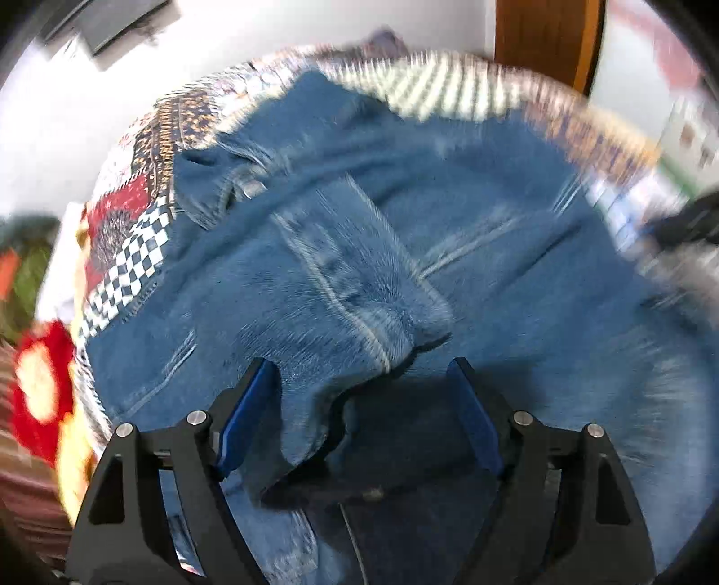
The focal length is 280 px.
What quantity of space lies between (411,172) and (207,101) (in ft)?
1.49

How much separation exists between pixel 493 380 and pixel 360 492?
0.303 ft

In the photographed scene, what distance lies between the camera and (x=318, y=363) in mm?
114

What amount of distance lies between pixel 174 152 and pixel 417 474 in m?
0.52

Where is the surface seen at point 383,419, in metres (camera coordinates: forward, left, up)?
(0.135, -0.012, -0.068)

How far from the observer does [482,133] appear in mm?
205

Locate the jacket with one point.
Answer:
(404,251)

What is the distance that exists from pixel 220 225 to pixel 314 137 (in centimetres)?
10.1

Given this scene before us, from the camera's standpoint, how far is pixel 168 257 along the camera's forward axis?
211 millimetres

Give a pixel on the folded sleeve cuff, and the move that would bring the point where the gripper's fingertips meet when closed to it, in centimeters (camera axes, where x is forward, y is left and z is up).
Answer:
(359,341), offset (-1.7, 0.0, 1.3)

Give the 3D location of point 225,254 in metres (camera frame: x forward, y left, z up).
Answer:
(0.181, 0.096, 0.025)

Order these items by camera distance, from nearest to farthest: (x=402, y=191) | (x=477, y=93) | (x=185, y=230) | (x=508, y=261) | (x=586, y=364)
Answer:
1. (x=586, y=364)
2. (x=508, y=261)
3. (x=402, y=191)
4. (x=185, y=230)
5. (x=477, y=93)

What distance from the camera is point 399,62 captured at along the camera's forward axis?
0.34 meters

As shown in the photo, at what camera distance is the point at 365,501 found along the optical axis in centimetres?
11.3

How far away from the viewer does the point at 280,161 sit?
0.633 feet

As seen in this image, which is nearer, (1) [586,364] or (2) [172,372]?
(1) [586,364]

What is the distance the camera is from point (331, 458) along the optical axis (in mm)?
130

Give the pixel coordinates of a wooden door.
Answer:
(544, 40)

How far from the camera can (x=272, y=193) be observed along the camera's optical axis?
0.18 m
